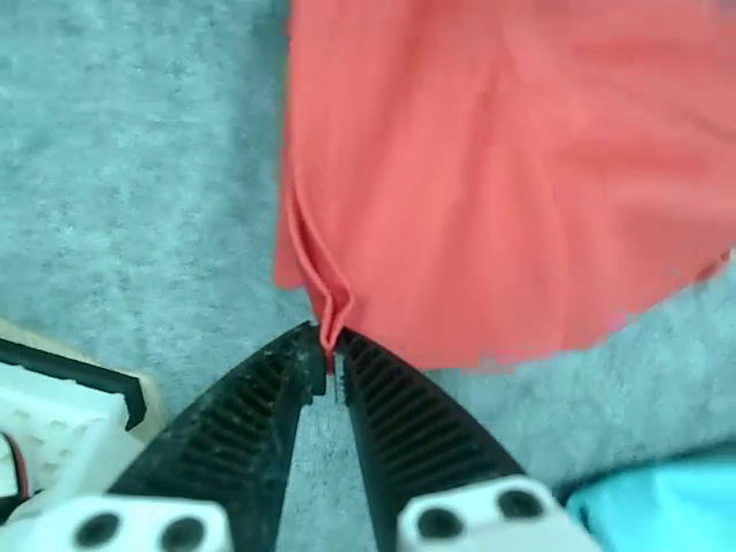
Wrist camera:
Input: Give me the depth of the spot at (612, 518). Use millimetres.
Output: ~211 mm
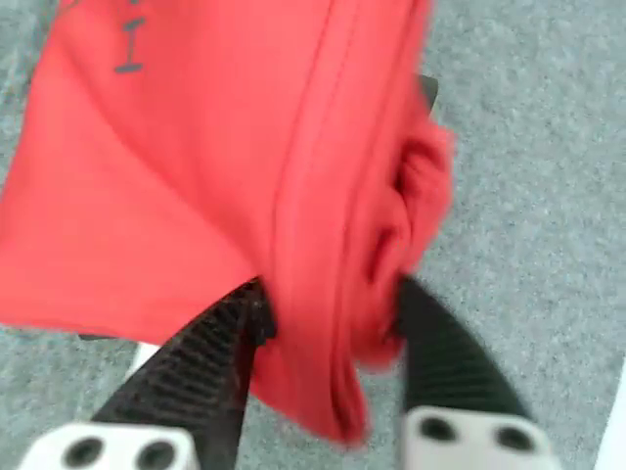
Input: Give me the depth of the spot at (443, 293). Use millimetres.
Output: ~297 mm
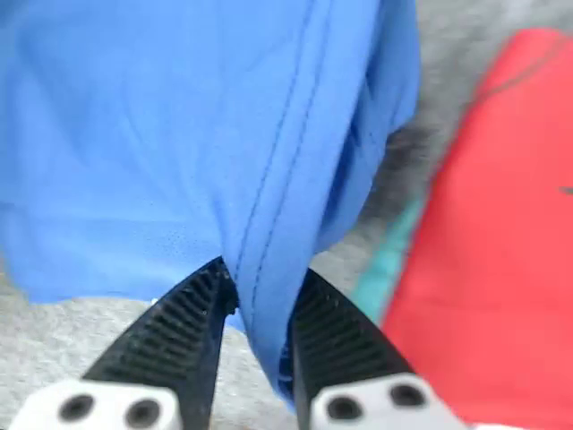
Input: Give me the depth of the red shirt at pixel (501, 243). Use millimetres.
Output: ~146 mm
